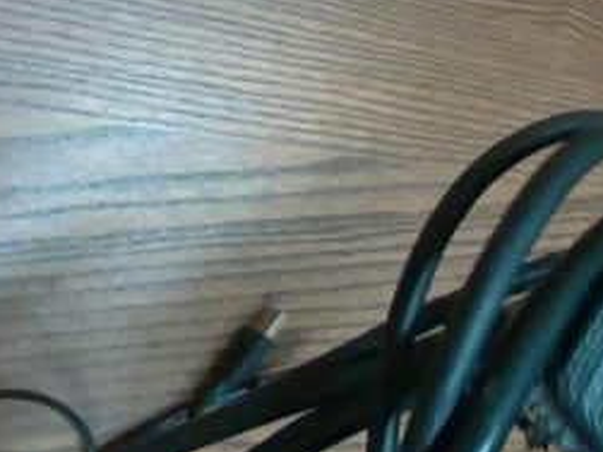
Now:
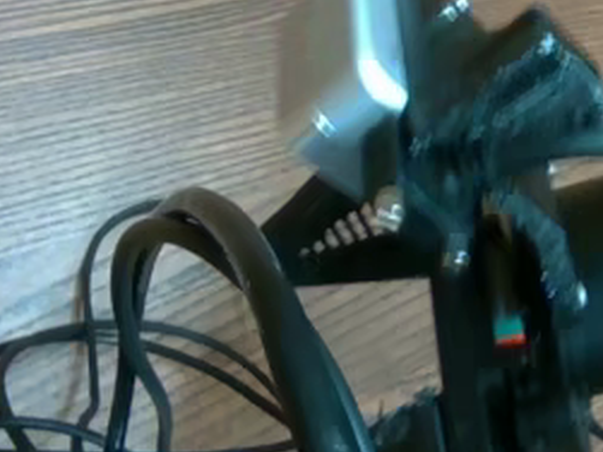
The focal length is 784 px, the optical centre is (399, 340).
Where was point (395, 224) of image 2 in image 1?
moved
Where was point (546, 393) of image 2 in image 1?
moved
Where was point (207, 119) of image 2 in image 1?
[385, 74]
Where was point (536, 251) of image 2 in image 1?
moved
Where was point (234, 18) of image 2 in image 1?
out of view
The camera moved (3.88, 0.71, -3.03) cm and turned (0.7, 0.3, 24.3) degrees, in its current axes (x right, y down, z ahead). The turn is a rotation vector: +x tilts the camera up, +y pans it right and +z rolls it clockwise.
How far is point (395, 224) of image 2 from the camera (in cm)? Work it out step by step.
In image 1: it moved, so can't triangulate
Depth by eye: about 14.7 cm
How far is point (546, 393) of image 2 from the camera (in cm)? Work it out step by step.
In image 1: it moved, so can't triangulate
Depth by eye: about 16.8 cm
